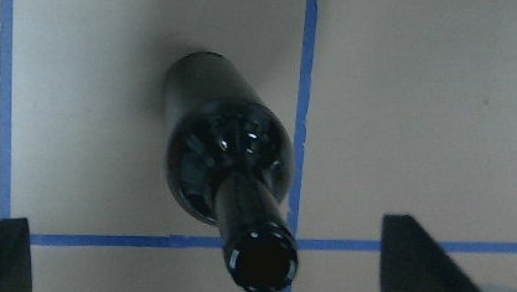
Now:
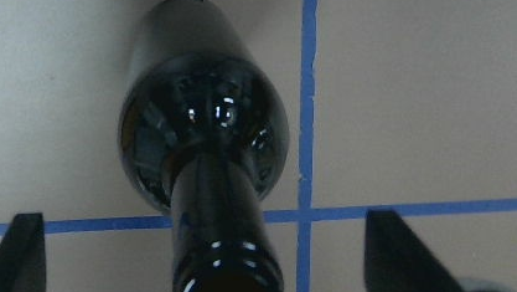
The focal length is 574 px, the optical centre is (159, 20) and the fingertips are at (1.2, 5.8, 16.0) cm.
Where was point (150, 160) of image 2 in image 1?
[194, 177]
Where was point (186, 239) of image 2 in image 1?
[231, 223]
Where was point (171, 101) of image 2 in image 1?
[209, 134]
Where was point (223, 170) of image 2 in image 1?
[252, 183]
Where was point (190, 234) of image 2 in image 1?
[233, 219]
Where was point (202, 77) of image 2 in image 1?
[232, 117]
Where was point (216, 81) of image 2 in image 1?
[242, 121]
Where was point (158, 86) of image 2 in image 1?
[198, 122]
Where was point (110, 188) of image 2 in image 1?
[128, 208]
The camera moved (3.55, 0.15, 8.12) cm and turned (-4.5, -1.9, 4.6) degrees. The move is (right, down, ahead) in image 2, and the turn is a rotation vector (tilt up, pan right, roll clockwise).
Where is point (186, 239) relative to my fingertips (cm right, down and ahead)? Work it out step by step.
In image 1: (231, 223)
Lens distortion: small
Without the rotation = (231, 223) rotated by (4.5, 1.9, -4.6) degrees = (262, 167)
Shift in x = 262 - 186 = 76 px
Pixels from centre = 262 - 159 = 103 px
Depth = (focal length * move right - pixels from centre * move ahead) / shift = (574 * 3.55 - 103 * 8.12) / 76 = (2037.7 - 836.36) / 76 = 1201.34 / 76 = 15.8 cm
Right of the camera = (x - centre x) * depth / focal length = (186 - 159) * 15.8 / 574 = 0.7 cm
Down from the camera = (y - centre y) * depth / focal length = (239 - 20) * 15.8 / 574 = 6.0 cm
From the fingertips = (right, down, depth) - fingertips = (0.7, 6.0, 15.8) - (1.2, 5.8, 16.0) = (-0.5, 0.2, -0.2) cm
Is that point where the fingertips would close? yes
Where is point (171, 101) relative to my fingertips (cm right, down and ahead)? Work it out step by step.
In image 1: (209, 134)
Lens distortion: small
Without the rotation = (209, 134) rotated by (4.5, 1.9, -4.6) degrees = (235, 83)
Shift in x = 235 - 171 = 64 px
Pixels from centre = 235 - 159 = 76 px
Depth = (focal length * move right - pixels from centre * move ahead) / shift = (574 * 3.55 - 76 * 8.12) / 64 = (2037.7 - 617.12) / 64 = 1420.58 / 64 = 22.2 cm
Right of the camera = (x - centre x) * depth / focal length = (171 - 159) * 22.2 / 574 = 0.5 cm
Down from the camera = (y - centre y) * depth / focal length = (101 - 20) * 22.2 / 574 = 3.1 cm
From the fingertips = (right, down, depth) - fingertips = (0.5, 3.1, 22.2) - (1.2, 5.8, 16.0) = (-0.7, -2.7, 6.2) cm
Is that point where the fingertips would close? no
